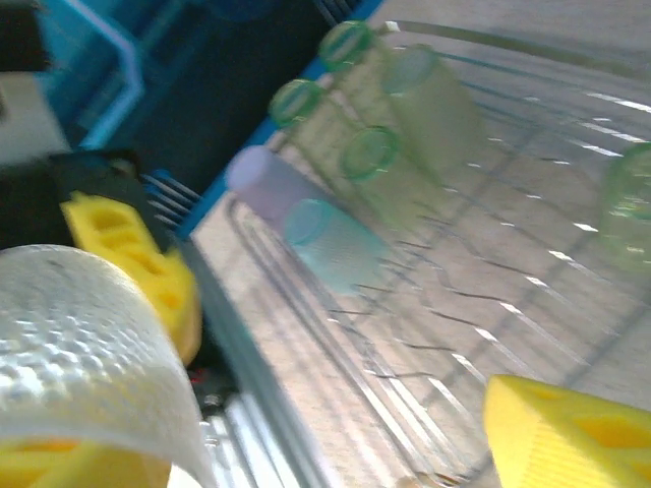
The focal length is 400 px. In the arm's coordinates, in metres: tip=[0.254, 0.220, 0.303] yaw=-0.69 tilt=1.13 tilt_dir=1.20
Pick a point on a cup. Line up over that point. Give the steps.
Cup: pixel (333, 244)
Going straight down, the gripper lands at: (547, 467)
Offset right in the picture ~ -0.119 m
Offset up in the picture ~ 0.185 m
Picture right, in the arm's axes = (cos(yaw), sin(yaw)) = (cos(-0.69), sin(-0.69)) = (0.771, -0.637)
Picture up, in the arm's axes = (-sin(yaw), cos(yaw)) = (0.637, 0.771)
Move = offset right * picture right + offset up * picture up = -0.119 * (0.771, -0.637) + 0.185 * (0.637, 0.771) = (0.026, 0.218) m
New position = tip + move = (0.254, 0.220) + (0.026, 0.218) = (0.280, 0.438) m
Distance to move = sqrt(0.026**2 + 0.218**2) = 0.220 m
Lined up before moving (within 0.02 m)? 0.220 >= 0.02, so no
